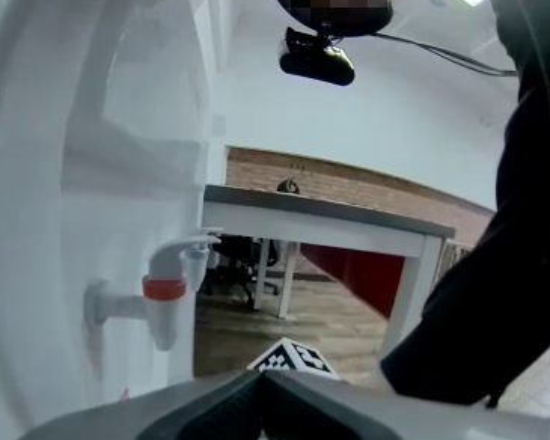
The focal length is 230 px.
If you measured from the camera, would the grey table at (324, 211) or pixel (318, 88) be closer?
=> grey table at (324, 211)
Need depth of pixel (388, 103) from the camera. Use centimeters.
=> 235
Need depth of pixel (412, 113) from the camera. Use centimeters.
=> 242
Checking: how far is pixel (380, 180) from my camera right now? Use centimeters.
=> 254
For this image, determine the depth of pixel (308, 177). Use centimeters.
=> 241
